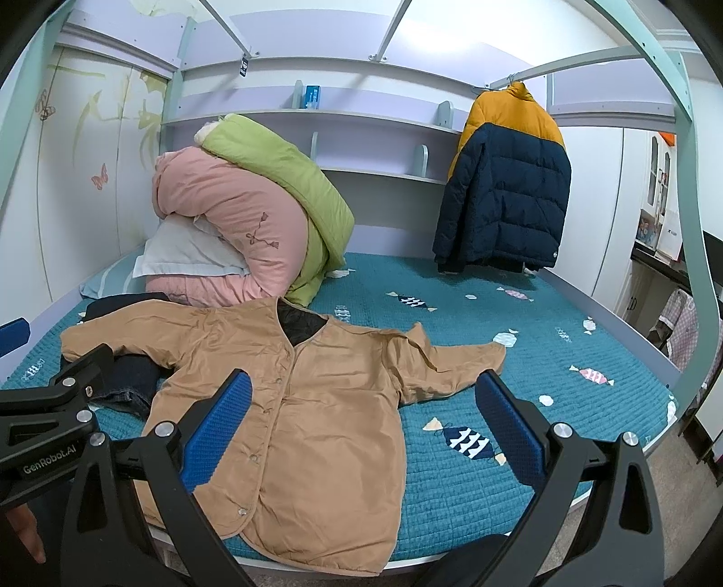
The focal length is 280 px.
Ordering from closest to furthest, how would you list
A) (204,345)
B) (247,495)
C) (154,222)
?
1. (247,495)
2. (204,345)
3. (154,222)

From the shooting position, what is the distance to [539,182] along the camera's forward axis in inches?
34.37

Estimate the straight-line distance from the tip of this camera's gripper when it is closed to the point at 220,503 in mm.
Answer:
314

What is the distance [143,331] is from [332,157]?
98.2 centimetres

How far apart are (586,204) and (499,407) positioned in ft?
6.665

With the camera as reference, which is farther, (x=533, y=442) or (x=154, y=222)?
(x=154, y=222)

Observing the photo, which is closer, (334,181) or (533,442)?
(533,442)

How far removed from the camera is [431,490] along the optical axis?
32.7cm

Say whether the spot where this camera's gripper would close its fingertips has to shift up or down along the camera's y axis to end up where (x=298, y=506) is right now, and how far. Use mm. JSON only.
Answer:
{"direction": "down", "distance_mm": 226}

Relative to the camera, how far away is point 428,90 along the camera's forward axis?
1010 millimetres

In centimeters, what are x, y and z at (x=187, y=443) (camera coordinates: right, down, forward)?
(-5.1, 4.4, 6.2)

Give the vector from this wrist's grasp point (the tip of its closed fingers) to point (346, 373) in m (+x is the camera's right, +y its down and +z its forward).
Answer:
(-0.030, 0.117, 0.401)

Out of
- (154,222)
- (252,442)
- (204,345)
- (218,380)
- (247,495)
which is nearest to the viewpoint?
(247,495)

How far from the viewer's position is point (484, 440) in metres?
0.414

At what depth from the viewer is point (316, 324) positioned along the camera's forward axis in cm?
68.5

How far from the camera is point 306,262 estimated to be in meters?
0.776

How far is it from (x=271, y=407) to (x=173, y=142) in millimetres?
1280

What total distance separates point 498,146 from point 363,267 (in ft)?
2.387

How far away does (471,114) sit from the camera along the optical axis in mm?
808

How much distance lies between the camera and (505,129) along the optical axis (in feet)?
2.654

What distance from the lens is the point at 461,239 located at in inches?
38.78

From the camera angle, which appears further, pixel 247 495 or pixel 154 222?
pixel 154 222

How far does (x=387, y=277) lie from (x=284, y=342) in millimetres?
576

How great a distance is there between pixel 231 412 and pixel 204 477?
31 millimetres

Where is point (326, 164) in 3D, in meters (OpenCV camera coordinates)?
(-0.148, -0.554, 1.093)

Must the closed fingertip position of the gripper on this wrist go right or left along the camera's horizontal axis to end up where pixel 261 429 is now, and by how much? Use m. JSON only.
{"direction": "left", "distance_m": 0.152}

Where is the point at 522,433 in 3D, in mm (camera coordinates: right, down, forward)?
(50, 43, 68)
